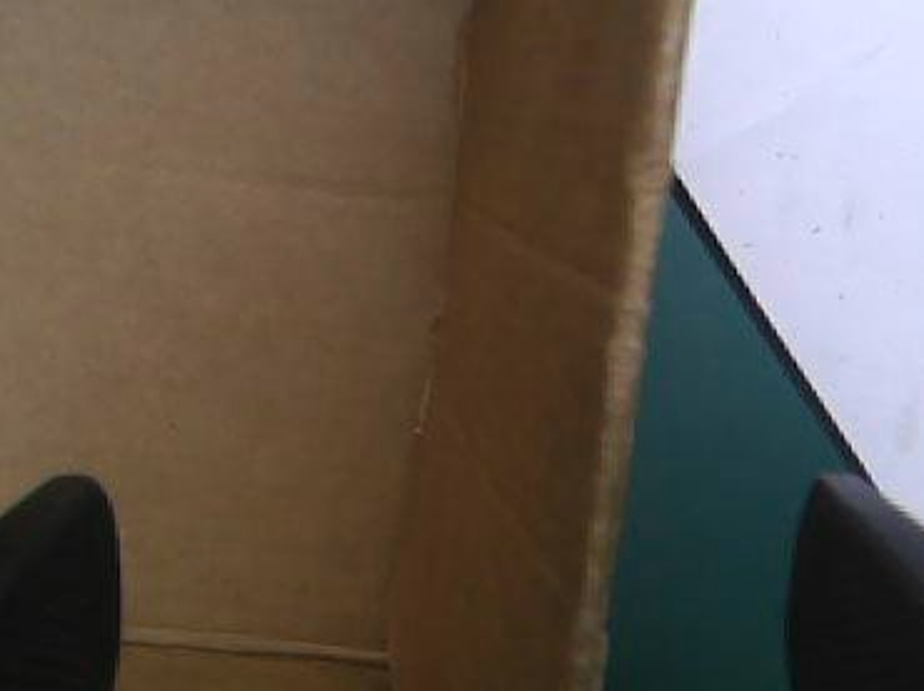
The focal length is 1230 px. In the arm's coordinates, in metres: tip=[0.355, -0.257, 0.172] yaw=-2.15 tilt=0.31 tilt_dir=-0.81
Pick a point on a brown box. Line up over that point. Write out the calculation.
Brown box: pixel (18, 78)
Where the gripper would land: (405, 398)
Gap right in the picture: about -0.063 m
Gap up in the picture: about 0.052 m
Picture right, in the arm's axes = (cos(yaw), sin(yaw)) = (cos(-2.15), sin(-2.15)) = (-0.547, -0.837)
Picture up, in the arm's axes = (-sin(yaw), cos(yaw)) = (0.837, -0.547)
Move = gap right * picture right + gap up * picture up = -0.063 * (-0.547, -0.837) + 0.052 * (0.837, -0.547) = (0.078, 0.024) m
Goal = tip + move = (0.355, -0.257) + (0.078, 0.024) = (0.433, -0.233) m
Length of the move = sqrt(0.078^2 + 0.024^2) = 0.082 m
Lined up before the move (within 0.02 m)? 0.082 >= 0.02, so no
